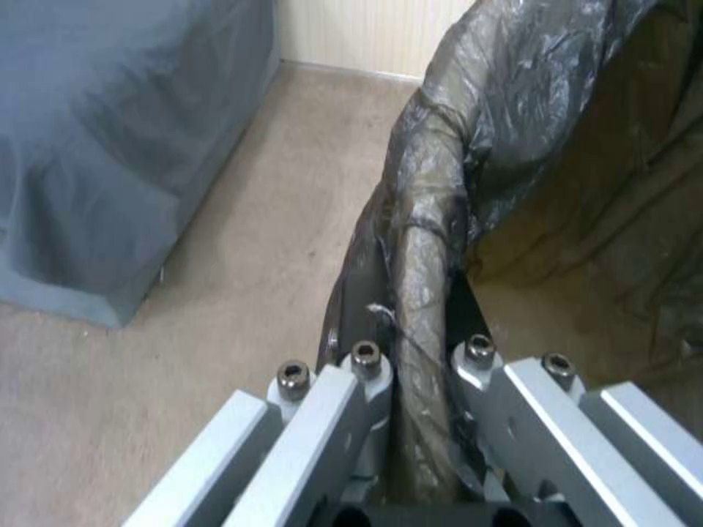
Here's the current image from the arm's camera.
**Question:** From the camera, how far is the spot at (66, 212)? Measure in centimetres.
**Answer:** 40.6 centimetres.

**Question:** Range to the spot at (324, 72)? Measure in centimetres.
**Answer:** 107.1 centimetres.

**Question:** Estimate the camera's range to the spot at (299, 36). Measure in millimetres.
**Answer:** 1033 millimetres.

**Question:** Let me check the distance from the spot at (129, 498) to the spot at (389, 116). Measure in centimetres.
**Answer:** 81.8 centimetres.

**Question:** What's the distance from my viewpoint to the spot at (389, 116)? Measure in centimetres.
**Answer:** 94.8 centimetres.

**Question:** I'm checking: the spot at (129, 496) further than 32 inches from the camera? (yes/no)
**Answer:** No.

